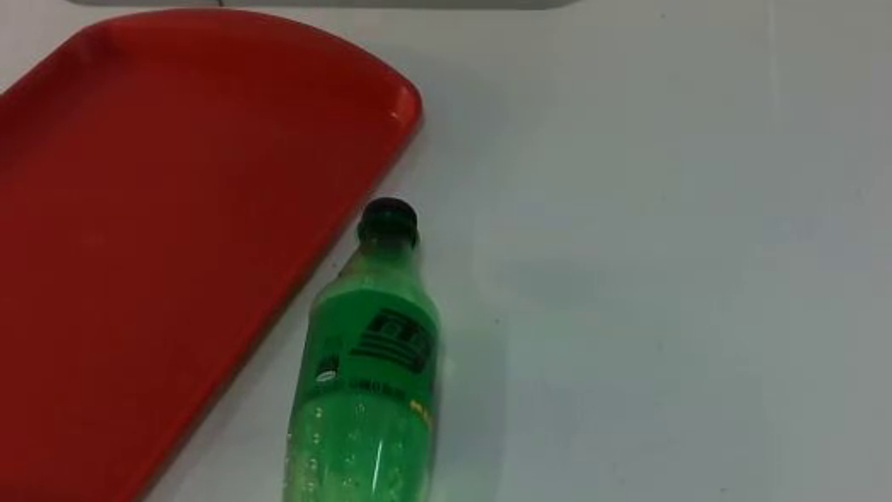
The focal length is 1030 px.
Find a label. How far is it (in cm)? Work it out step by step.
Pixel: (371, 342)
Edges: (307, 344), (434, 362)
Size in pixels = √((434 - 307)² + (362 - 344)²) = 128 px
Real size ≈ 5.6 cm
Distance from the camera = focal length · real size / size in pixels = 1030 · 5.6 / 128 = 45.1 cm
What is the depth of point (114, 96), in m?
0.673
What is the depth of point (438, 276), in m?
0.557
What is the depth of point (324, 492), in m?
0.411
